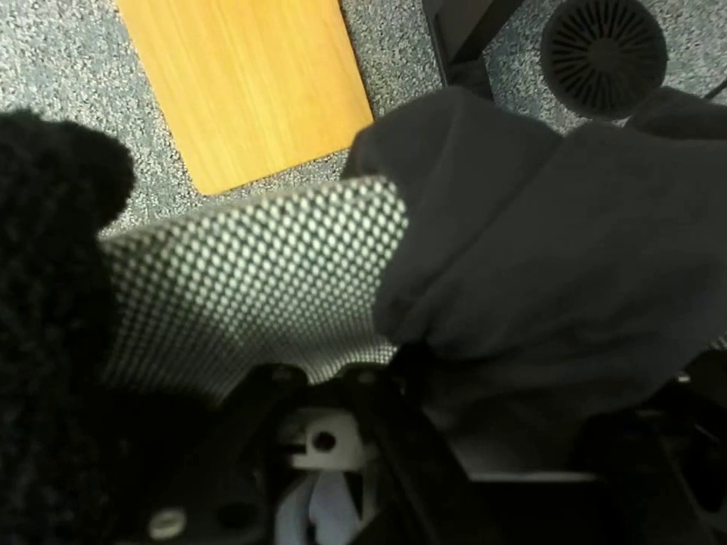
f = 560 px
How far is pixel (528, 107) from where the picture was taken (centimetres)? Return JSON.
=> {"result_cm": 103.1}
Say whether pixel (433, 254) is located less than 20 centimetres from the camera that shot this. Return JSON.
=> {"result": true}
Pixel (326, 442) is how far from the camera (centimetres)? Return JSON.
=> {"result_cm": 11.6}
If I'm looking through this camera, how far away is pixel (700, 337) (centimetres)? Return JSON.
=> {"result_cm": 11.3}
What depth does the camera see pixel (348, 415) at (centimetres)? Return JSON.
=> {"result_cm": 11.7}
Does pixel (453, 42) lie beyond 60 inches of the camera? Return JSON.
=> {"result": false}
